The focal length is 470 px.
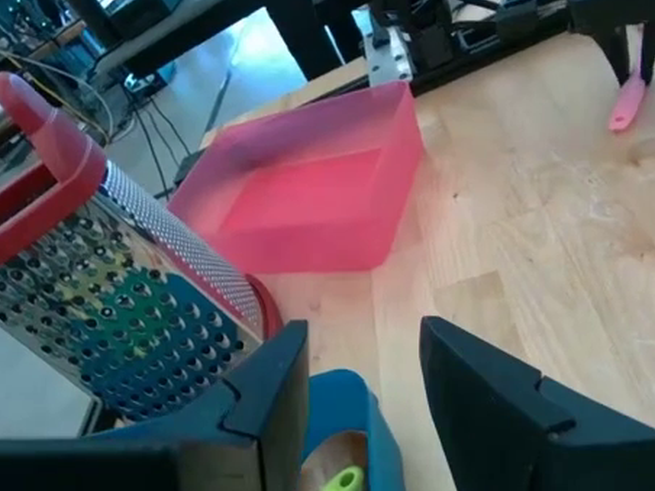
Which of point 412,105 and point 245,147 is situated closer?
point 412,105

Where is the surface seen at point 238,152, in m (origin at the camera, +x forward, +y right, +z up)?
(0.582, -0.111, 0.115)

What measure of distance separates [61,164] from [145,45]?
0.71 m

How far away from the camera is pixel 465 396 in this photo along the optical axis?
0.265 ft

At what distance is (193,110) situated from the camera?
3480mm

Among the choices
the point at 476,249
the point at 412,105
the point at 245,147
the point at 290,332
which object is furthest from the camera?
the point at 245,147

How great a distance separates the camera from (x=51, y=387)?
1.97 metres

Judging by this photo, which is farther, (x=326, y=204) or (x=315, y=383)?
(x=326, y=204)

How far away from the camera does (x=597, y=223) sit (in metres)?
0.32

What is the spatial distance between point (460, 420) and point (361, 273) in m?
0.31

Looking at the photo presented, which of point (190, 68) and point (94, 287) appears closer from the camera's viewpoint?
point (94, 287)

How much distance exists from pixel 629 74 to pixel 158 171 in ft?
9.93

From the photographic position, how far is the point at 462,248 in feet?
1.18

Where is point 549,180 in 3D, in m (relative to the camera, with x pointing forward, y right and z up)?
(0.364, 0.171, 0.050)

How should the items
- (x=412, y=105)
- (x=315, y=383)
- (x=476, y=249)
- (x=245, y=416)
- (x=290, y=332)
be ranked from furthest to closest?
(x=412, y=105), (x=476, y=249), (x=315, y=383), (x=290, y=332), (x=245, y=416)

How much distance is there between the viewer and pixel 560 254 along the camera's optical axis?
31.6cm

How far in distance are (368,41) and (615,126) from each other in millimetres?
381

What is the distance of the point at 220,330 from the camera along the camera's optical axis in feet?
1.06

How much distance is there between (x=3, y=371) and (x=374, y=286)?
8.366 feet

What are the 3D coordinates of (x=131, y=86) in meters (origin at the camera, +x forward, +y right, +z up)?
(0.956, -0.404, 0.327)

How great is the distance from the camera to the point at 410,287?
1.172 feet

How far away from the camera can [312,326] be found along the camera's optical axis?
1.235ft

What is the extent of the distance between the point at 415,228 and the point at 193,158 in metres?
0.41
